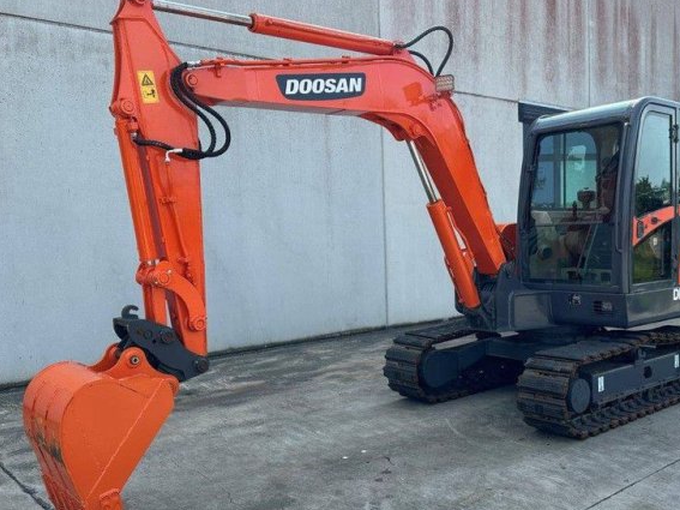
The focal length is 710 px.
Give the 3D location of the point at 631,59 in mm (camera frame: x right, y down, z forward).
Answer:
(6145, -4120, 14851)

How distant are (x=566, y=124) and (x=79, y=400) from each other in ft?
14.3

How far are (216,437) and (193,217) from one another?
7.08 ft

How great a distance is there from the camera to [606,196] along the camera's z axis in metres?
5.62

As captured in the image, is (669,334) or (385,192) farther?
(385,192)

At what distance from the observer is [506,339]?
658 centimetres

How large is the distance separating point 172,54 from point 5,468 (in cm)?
312

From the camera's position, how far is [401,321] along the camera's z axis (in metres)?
11.1

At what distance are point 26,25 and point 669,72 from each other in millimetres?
13637

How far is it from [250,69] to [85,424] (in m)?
2.36

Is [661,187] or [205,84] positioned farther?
[661,187]

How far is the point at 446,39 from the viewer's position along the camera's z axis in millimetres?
11526

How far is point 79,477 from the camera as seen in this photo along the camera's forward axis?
3.59 meters

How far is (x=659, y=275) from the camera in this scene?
5.81m

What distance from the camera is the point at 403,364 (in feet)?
20.8

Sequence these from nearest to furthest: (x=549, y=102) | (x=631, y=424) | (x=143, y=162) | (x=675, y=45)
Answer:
(x=143, y=162) → (x=631, y=424) → (x=549, y=102) → (x=675, y=45)

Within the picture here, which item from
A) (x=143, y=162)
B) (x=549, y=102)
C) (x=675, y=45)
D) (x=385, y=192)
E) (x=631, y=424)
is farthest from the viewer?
(x=675, y=45)

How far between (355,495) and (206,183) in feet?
18.3

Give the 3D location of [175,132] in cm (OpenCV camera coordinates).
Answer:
(-97, -72, 433)

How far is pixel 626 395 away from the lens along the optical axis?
18.3 feet

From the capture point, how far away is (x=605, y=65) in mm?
14205

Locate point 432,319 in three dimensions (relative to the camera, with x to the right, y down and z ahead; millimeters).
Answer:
(1506, 1056, 11514)
